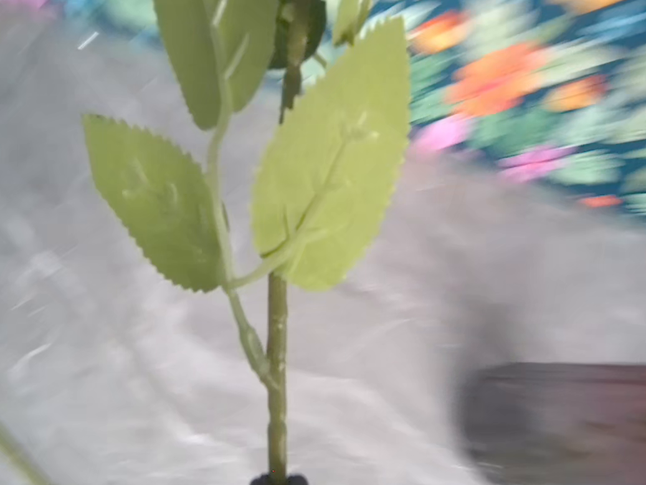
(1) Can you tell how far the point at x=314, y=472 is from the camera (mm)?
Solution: 293 mm.
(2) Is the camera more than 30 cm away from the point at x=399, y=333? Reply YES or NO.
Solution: YES.
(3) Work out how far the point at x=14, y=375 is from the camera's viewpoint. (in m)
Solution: 0.237 m.
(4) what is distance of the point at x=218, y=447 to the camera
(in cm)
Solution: 27.2 cm.
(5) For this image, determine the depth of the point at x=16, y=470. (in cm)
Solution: 22.1 cm.
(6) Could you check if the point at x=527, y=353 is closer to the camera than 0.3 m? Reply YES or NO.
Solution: NO.
